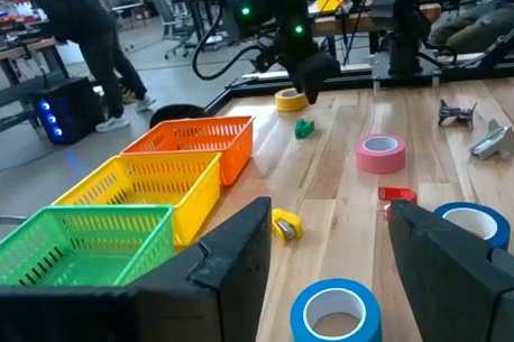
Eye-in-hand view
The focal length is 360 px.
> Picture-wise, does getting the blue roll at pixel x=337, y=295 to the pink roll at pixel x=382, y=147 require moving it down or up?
up
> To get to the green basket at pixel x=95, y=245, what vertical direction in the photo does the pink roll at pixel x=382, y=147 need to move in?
down
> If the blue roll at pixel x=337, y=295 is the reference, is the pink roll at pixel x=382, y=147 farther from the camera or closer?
farther
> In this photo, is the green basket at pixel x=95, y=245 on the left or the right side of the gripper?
left
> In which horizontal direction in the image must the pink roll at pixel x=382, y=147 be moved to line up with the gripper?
left
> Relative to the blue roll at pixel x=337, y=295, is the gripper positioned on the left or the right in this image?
left
